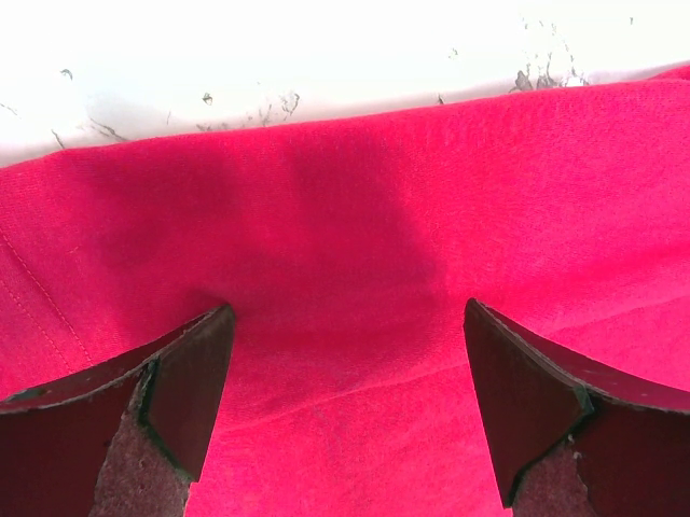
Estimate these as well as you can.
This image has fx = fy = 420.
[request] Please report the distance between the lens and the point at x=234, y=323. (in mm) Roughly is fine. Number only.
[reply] 148
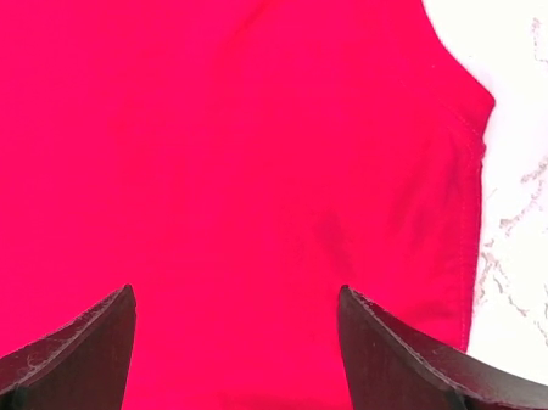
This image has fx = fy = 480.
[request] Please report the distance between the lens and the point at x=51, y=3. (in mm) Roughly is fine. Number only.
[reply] 273
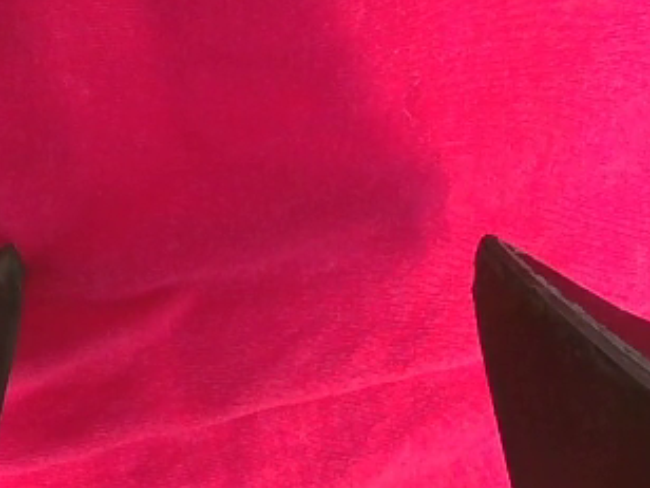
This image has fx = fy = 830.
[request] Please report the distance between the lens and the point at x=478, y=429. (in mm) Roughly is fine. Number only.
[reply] 189
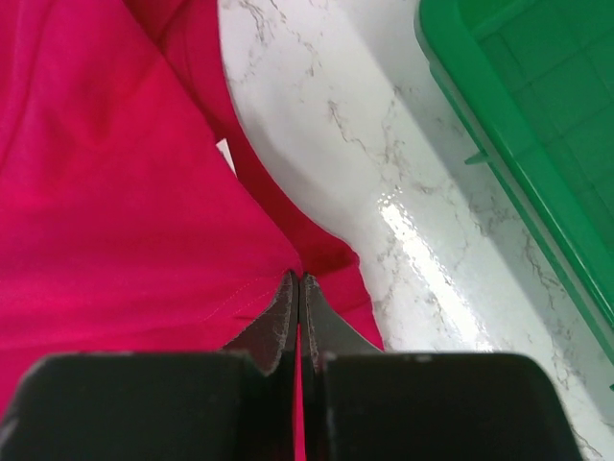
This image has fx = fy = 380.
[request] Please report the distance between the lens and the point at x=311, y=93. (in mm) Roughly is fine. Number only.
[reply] 180
